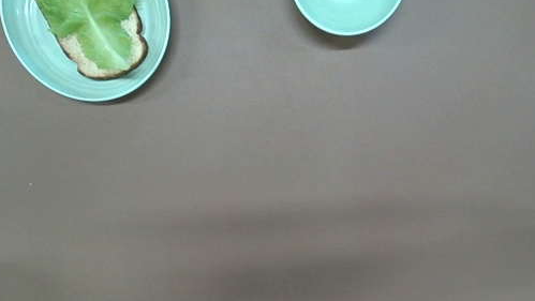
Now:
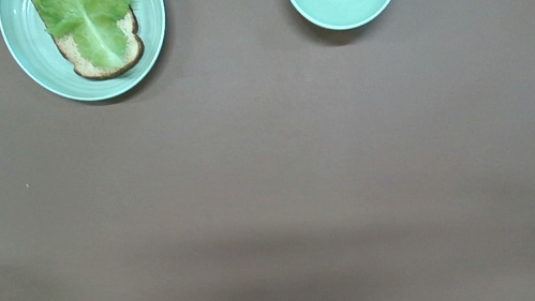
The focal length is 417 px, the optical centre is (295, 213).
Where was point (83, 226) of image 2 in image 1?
[86, 225]
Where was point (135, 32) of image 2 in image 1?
[139, 33]
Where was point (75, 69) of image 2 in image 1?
[79, 68]
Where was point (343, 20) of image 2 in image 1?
[348, 26]
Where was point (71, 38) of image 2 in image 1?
[74, 37]
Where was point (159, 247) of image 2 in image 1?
[161, 247]
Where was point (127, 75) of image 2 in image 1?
[131, 75]
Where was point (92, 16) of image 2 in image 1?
[96, 16]
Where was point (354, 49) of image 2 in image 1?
[358, 54]
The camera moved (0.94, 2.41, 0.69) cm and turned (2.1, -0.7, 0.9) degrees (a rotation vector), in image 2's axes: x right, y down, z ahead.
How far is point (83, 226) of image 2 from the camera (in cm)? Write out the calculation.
Same point in image 1: (86, 225)
Lens distortion: small
Corrected for the turn = (86, 225) rotated by (-2.1, 0.7, -0.9) degrees = (92, 243)
Parallax in y = 243 - 226 = 17 px
Pixels from centre = 243 - 213 = 30 px
Depth = (focal length * move down - pixels from centre * move ahead) / parallax = (417 * 2.41 - 30 * 0.69) / 17 = (1004.97 - 20.7) / 17 = 984.27 / 17 = 57.9 cm
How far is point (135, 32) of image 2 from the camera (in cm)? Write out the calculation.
Same point in image 1: (139, 33)
Lens distortion: small
Corrected for the turn = (139, 33) rotated by (-2.1, 0.7, -0.9) degrees = (144, 54)
Parallax in y = 54 - 32 = 22 px
Pixels from centre = 54 - 213 = -159 px
Depth = (focal length * move down - pixels from centre * move ahead) / parallax = (417 * 2.41 - (-159) * 0.69) / 22 = (1004.97 - (-109.71)) / 22 = 1114.68 / 22 = 50.7 cm
